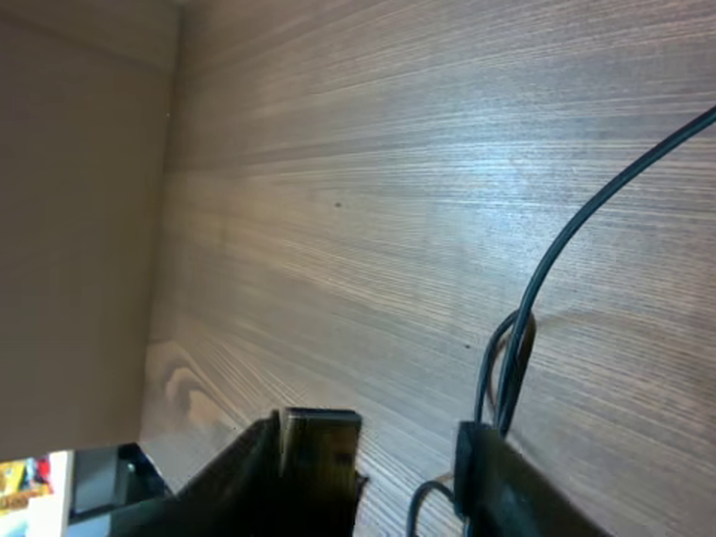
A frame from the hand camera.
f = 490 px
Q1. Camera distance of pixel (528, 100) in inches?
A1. 13.0 inches

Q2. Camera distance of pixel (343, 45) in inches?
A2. 19.2 inches

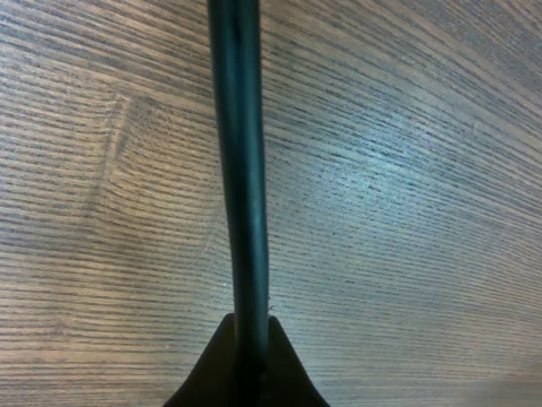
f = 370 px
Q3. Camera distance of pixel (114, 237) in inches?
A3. 4.2 inches

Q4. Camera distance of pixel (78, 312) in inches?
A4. 4.4 inches

